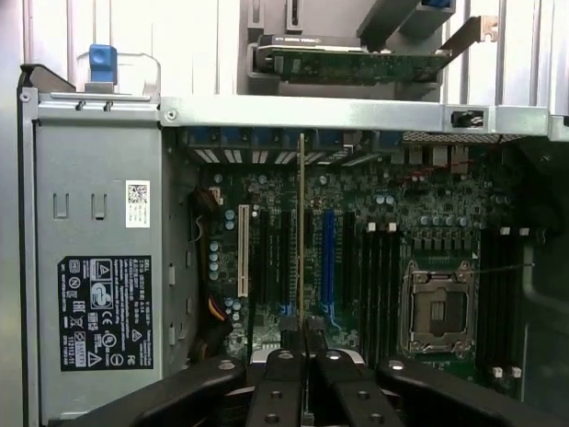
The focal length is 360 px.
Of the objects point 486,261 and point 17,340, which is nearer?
point 17,340

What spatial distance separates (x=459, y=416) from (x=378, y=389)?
1.9 cm

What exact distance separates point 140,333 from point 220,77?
0.257m

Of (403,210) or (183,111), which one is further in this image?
(403,210)

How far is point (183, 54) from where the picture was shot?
13.97 inches

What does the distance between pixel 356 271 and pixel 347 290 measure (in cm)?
2.1

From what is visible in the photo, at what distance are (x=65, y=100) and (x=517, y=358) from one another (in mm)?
456

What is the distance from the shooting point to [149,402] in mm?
81

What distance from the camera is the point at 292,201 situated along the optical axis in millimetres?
352

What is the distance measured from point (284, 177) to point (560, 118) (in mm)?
215

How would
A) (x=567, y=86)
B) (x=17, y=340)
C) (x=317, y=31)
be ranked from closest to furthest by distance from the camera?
(x=17, y=340) → (x=317, y=31) → (x=567, y=86)

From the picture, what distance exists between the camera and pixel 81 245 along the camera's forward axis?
19.4cm

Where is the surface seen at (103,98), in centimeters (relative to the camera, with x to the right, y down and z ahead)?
(-9.7, -6.2, 19.2)

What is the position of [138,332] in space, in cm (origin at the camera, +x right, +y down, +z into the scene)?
(-8.2, 6.7, 20.0)

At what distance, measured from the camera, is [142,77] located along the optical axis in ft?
0.733

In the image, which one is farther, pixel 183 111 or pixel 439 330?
pixel 439 330

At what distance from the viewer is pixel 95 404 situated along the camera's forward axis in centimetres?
19.9

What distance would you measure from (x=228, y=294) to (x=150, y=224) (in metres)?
0.163

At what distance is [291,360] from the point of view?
0.106 meters

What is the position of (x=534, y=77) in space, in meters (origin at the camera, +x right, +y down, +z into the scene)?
(0.271, -0.147, 0.392)

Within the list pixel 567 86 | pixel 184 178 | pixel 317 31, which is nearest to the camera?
pixel 184 178

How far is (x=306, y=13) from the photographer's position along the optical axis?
0.358 metres

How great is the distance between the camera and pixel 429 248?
36.0 centimetres
